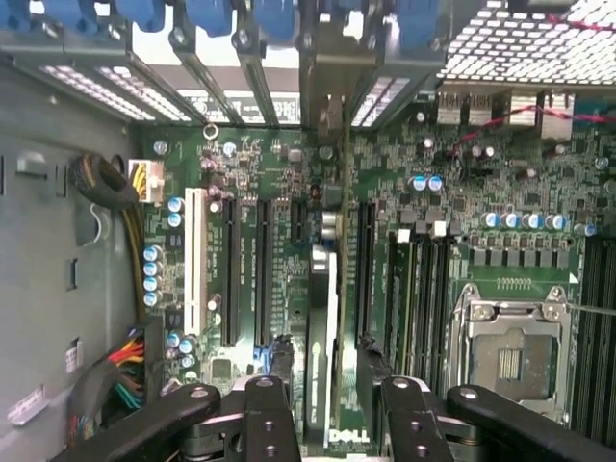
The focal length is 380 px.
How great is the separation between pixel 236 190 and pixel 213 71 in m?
0.111

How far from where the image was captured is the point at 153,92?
0.188m

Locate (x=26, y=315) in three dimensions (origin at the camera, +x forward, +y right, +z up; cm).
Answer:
(16.6, -12.5, -3.5)

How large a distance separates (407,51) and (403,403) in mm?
119

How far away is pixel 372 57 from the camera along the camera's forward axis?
139 millimetres

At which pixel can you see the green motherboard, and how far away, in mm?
(251,173), 263 mm

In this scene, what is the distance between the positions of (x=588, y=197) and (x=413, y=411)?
0.256m

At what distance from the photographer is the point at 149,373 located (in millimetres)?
243

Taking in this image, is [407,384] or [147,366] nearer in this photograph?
[407,384]

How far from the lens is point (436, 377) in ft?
0.885

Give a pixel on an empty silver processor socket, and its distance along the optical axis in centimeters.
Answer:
(510, 351), 26.9 centimeters

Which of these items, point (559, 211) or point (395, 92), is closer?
point (395, 92)

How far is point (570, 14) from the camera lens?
0.447 feet

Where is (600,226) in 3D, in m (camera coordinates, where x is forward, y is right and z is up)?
(0.266, 0.208, 0.006)

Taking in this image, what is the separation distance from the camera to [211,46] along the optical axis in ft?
0.458

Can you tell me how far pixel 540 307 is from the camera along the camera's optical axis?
26.8cm

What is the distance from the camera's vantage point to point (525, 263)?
261mm

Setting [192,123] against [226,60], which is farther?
[192,123]

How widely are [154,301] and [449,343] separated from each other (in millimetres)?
209

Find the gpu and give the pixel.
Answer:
(326, 319)
